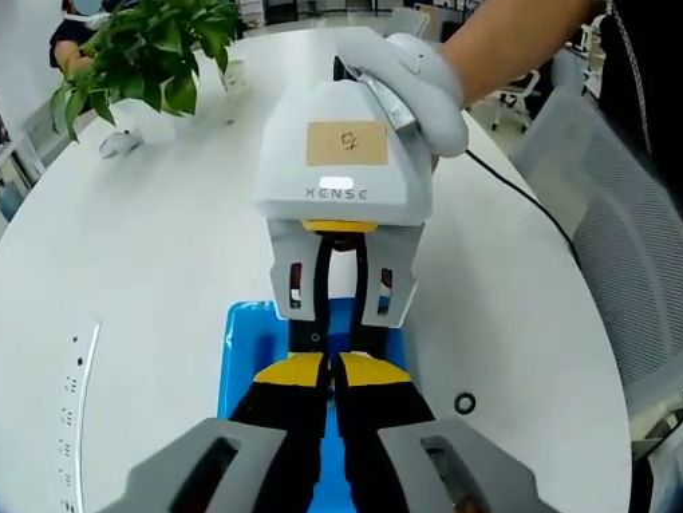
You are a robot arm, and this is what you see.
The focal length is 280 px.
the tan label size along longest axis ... 25 mm
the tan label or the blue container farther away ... the blue container
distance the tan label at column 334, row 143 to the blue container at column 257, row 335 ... 187 mm
